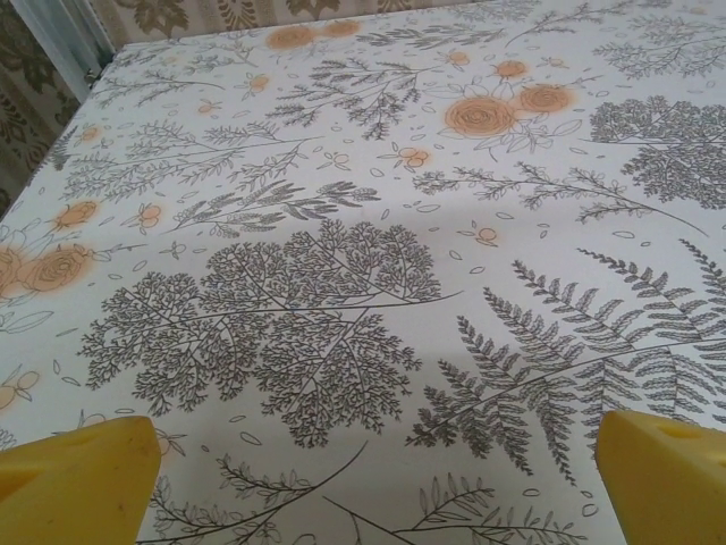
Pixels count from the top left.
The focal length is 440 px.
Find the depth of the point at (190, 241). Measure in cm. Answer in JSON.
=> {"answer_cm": 22.2}
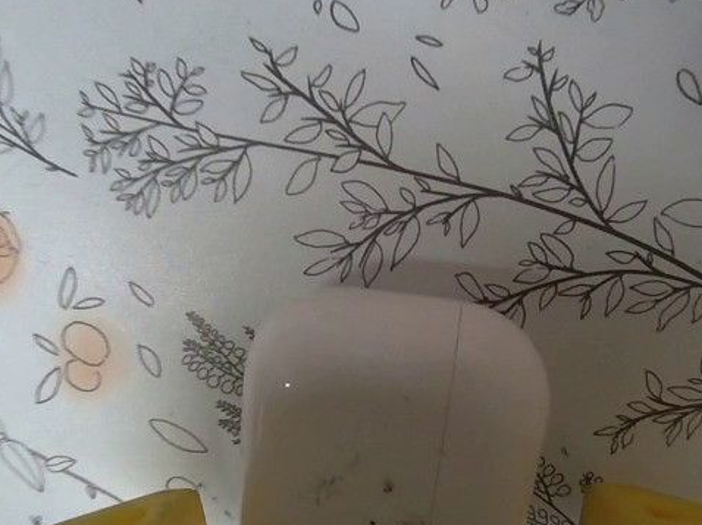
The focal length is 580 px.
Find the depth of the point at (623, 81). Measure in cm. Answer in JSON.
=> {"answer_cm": 8.0}
